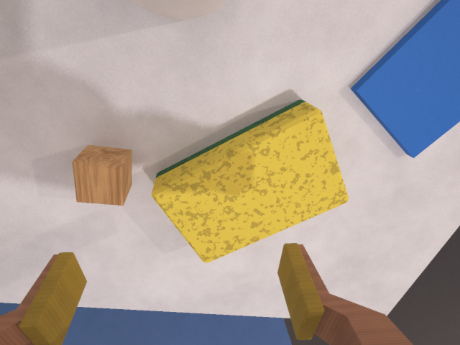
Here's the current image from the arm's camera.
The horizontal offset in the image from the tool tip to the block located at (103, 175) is 0.045 m to the left.
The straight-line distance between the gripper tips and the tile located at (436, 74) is 0.175 m.
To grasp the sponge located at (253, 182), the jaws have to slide right.
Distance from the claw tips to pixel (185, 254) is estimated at 0.104 m.
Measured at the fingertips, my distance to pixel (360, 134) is 0.141 m.
